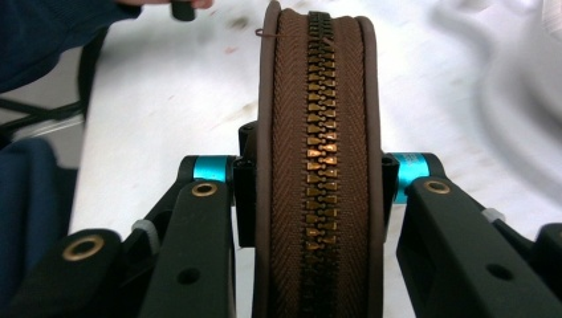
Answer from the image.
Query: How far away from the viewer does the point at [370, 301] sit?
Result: 7.6 centimetres
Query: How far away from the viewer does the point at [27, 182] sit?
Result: 23.7 centimetres
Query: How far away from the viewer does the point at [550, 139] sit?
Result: 15.7 centimetres
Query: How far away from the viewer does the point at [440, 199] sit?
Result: 7.3 centimetres
